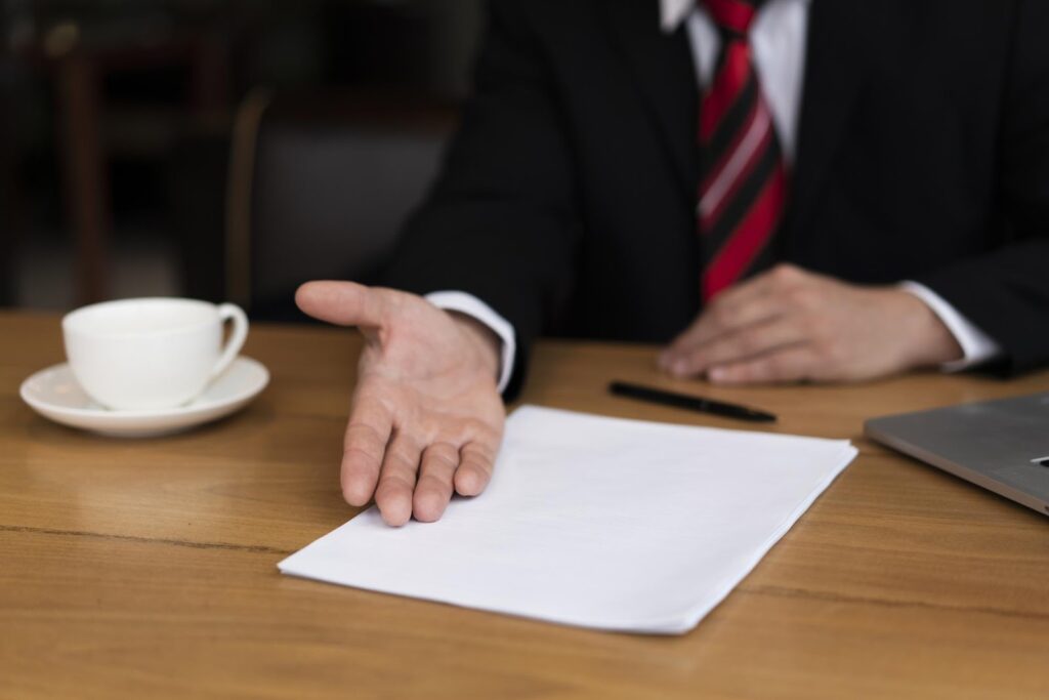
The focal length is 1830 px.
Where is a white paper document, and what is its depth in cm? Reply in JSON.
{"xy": [593, 524], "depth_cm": 103.0}
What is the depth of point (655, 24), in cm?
170.2
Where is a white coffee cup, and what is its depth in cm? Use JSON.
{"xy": [150, 350], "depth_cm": 117.0}
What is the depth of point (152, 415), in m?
1.16
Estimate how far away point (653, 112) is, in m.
1.71
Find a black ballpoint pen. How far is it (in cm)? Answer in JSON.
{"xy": [690, 403], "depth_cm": 126.4}
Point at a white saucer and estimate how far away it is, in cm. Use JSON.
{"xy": [140, 423], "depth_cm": 117.0}
